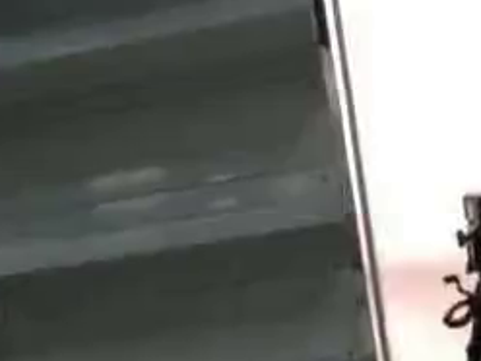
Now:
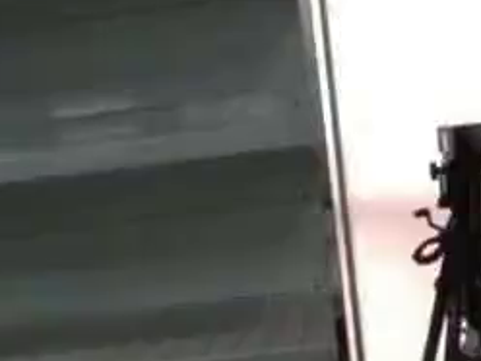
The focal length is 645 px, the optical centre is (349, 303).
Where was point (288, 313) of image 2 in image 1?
out of view
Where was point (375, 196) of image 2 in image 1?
[404, 260]
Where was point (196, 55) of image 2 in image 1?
[229, 136]
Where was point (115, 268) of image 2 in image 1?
[154, 341]
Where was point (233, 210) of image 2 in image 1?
[267, 281]
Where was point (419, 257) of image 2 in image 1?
[450, 321]
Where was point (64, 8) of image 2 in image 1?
[106, 100]
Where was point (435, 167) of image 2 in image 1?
[462, 235]
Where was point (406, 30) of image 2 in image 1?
[427, 103]
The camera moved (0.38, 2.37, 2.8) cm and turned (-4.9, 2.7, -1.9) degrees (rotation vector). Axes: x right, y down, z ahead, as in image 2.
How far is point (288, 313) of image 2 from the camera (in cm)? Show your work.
In image 1: out of view, so can't triangulate
Depth ~ 127.3 cm
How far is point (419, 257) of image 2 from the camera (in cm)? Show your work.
In image 1: (450, 321)
Lens distortion: small
With the camera's turn undone = (450, 321) rotated by (4.9, -2.7, 1.9) degrees = (419, 269)
Shift in y = 269 - 257 = 12 px
Pixels from centre = 269 - 303 = -34 px
Depth = (focal length * move down - pixels from centre * move ahead) / shift = (645 * 2.37 - (-34) * 2.8) / 12 = (1528.65 - (-95.2)) / 12 = 1623.85 / 12 = 135.3 cm
